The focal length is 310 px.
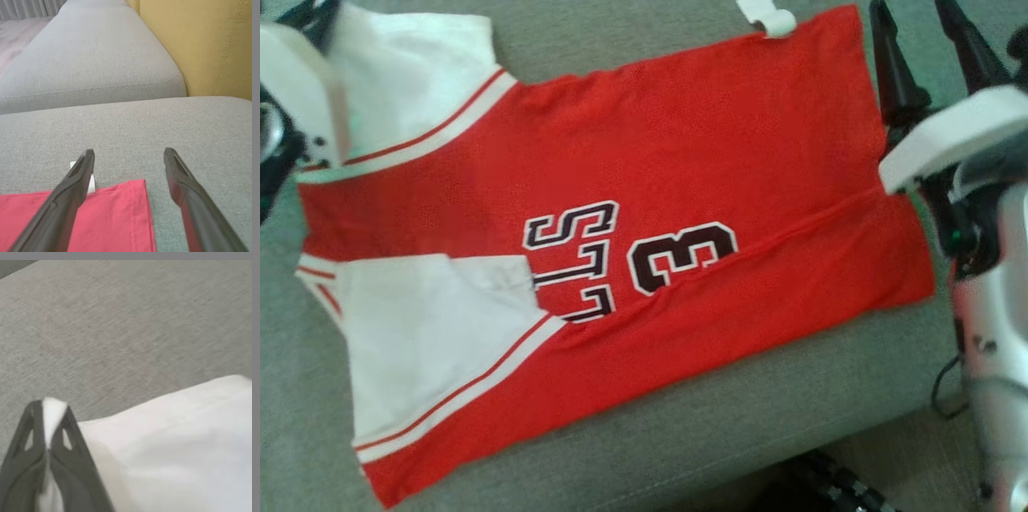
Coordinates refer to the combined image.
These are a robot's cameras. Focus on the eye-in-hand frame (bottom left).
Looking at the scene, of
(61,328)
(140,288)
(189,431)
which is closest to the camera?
(189,431)

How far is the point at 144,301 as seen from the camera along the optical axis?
19.4 centimetres

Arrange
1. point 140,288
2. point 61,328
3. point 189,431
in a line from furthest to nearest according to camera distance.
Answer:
point 140,288
point 61,328
point 189,431

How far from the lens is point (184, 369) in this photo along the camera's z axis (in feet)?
0.556

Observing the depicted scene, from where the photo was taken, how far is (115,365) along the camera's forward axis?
0.166 metres

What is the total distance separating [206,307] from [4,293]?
125 millimetres

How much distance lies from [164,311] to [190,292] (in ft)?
0.076

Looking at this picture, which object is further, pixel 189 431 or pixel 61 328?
pixel 61 328

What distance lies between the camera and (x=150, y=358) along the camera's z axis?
0.561 ft

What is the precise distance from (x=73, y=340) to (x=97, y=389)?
3.5cm

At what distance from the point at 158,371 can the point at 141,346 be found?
0.057ft

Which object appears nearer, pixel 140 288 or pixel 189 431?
pixel 189 431

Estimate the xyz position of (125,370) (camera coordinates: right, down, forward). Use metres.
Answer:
(-0.001, -0.008, 0.165)

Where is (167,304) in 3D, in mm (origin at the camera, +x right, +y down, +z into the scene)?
(24, -48, 194)

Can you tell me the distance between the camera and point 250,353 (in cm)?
18.1

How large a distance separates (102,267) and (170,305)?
0.056 meters

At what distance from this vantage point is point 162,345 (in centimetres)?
17.6

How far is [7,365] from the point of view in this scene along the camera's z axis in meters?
0.158

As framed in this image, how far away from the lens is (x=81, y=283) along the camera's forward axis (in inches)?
7.90

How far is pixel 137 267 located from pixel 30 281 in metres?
0.072

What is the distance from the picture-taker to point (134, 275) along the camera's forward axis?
20.7 centimetres

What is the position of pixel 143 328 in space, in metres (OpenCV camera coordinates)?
(0.009, -0.032, 0.181)
